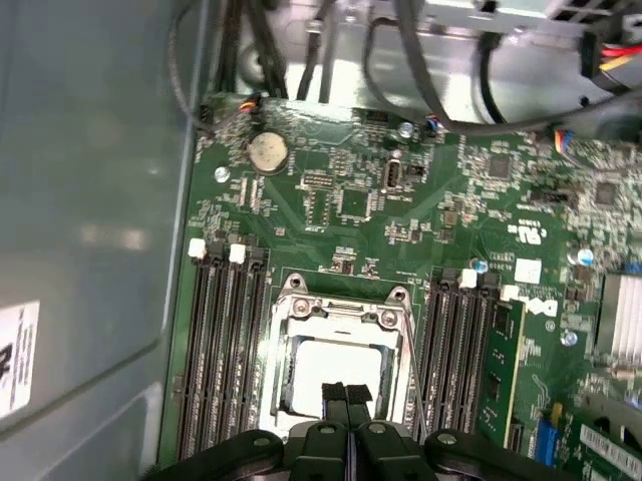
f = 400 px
Compute the depth of pixel (125, 264) in camera coordinates. Give it in cm. Roughly is fine. Leave out the unit. -> 16
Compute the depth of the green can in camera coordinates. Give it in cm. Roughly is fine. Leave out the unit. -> Green can not found.
distance camera pixel (346, 420)
Give it in cm. Roughly is fine. Leave out the unit. -> 12
Does this frame include the closed cpu cover? Reply YES or NO. -> YES.
